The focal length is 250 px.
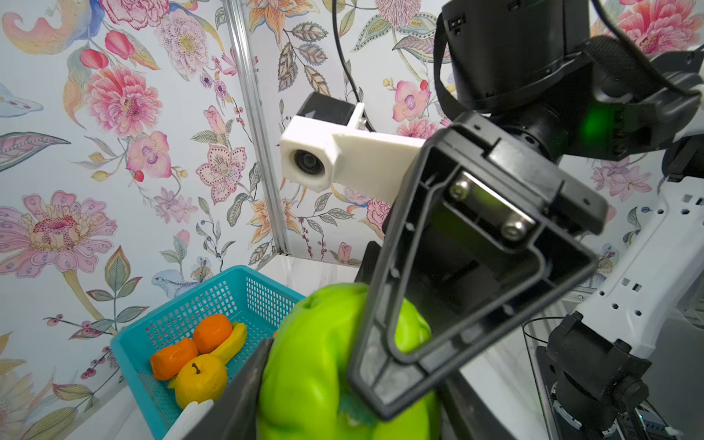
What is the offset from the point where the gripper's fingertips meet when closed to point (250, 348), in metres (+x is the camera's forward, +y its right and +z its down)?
(0.427, -0.207, 0.214)

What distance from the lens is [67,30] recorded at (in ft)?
1.36

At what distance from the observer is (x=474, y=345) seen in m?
0.07

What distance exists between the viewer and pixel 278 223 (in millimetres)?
893

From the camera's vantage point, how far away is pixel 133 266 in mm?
531

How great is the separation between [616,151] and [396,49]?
1.737 ft

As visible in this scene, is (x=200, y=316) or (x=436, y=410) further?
(x=200, y=316)

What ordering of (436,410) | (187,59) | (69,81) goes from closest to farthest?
(436,410)
(69,81)
(187,59)

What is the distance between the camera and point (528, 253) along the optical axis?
0.08 meters

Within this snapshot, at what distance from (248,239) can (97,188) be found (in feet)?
1.30

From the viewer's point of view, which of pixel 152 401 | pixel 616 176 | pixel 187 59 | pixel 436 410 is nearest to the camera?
pixel 436 410

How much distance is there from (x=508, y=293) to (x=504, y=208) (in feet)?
0.08

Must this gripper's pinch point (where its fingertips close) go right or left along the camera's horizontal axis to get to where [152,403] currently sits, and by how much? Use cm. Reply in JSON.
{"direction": "left", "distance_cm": 26.4}

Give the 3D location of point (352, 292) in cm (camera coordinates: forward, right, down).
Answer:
(8.4, 0.1, 2.5)

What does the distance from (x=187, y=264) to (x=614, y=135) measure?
77.5 centimetres

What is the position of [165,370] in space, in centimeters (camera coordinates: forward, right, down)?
(43.9, -32.7, 26.1)

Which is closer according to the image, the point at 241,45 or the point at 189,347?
the point at 189,347

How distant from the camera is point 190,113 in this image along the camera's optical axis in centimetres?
61.1

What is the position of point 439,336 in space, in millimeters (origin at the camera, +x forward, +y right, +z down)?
(71, 26, 33)

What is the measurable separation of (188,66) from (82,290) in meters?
0.50

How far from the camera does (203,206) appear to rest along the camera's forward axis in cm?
66.4

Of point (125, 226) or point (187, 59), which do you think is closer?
point (125, 226)

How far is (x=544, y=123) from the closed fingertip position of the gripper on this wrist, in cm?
16.2

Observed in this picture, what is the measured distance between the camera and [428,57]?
548 mm

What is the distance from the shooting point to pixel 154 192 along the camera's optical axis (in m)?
0.56

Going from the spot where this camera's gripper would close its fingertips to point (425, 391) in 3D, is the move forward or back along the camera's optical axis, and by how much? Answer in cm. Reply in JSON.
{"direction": "back", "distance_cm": 2.9}

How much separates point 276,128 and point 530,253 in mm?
795
